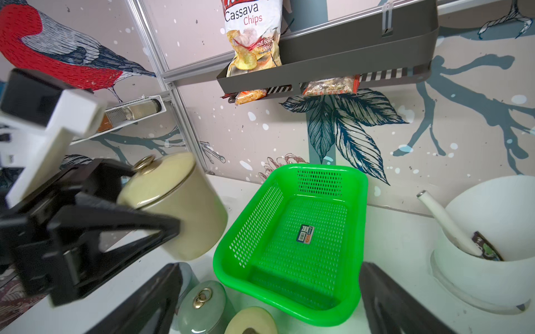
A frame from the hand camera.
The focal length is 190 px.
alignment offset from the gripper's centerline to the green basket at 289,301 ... Right by 2.9 cm, down by 20.1 cm.
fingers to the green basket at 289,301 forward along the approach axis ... 10.1 cm.
